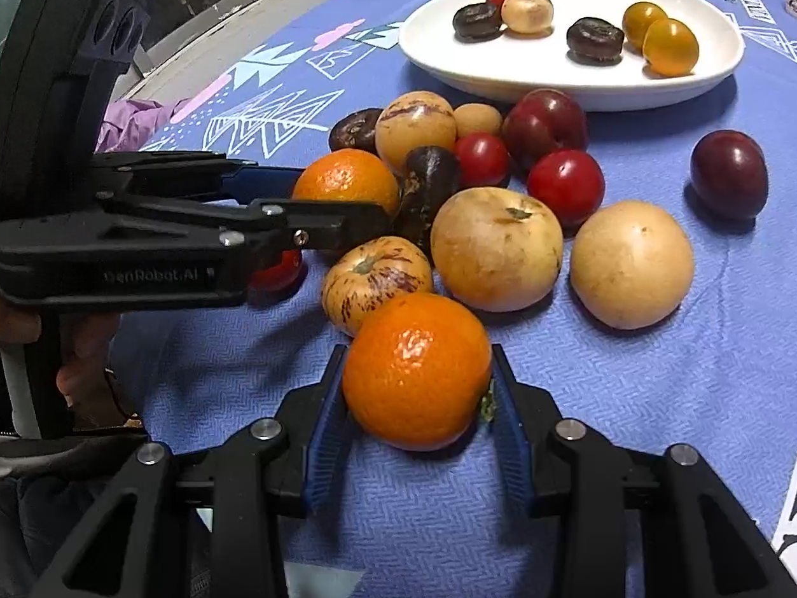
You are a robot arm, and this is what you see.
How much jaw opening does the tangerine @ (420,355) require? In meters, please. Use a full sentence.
The tangerine @ (420,355) measures 0.037 metres across.
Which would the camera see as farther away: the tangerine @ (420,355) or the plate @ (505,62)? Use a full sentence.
Of the tangerine @ (420,355) and the plate @ (505,62), the camera is farther from the plate.
